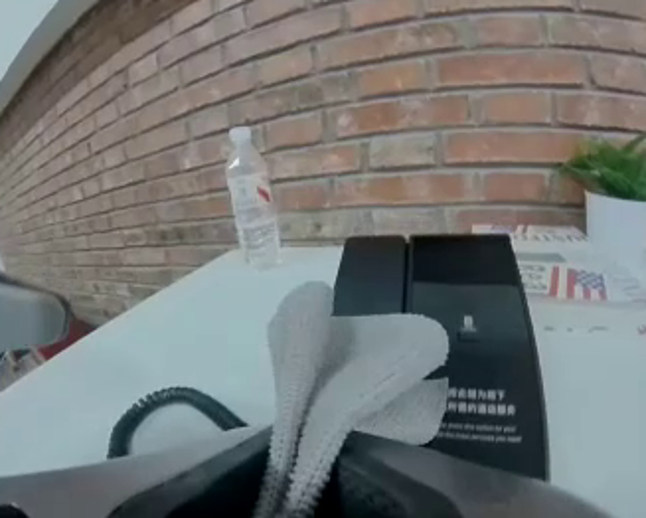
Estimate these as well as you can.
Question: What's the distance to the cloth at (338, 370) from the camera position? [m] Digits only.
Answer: 0.100

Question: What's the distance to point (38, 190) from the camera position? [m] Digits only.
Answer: 0.927

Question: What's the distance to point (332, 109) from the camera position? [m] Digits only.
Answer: 0.488

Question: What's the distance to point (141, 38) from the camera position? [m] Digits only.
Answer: 0.550

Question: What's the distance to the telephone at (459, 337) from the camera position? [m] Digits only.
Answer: 0.152

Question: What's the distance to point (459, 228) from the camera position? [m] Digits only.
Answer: 0.484

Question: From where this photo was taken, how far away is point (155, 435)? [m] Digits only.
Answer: 0.175

